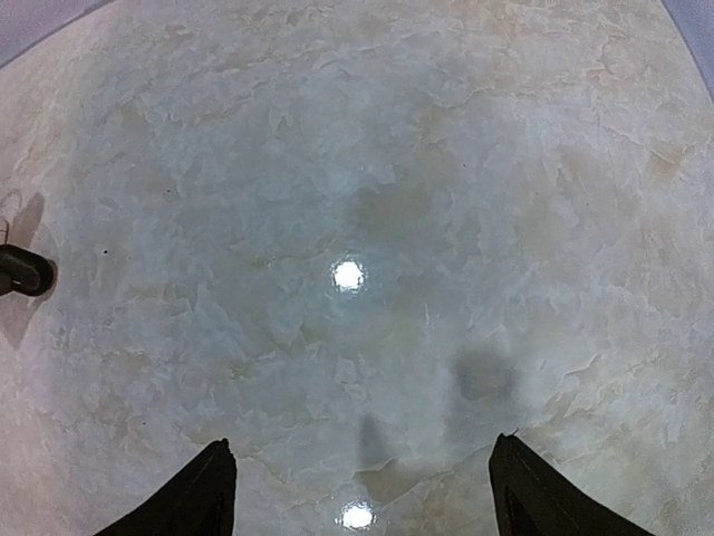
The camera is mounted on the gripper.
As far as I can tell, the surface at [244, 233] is 0.255m from the camera.
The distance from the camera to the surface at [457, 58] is 0.258m.
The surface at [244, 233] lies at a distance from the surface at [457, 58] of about 0.208m.
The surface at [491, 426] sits 0.215m from the camera.
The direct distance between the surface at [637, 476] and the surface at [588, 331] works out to 0.121m.
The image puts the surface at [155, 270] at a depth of 0.260m.
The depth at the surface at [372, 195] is 0.248m.
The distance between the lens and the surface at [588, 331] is 0.216m.
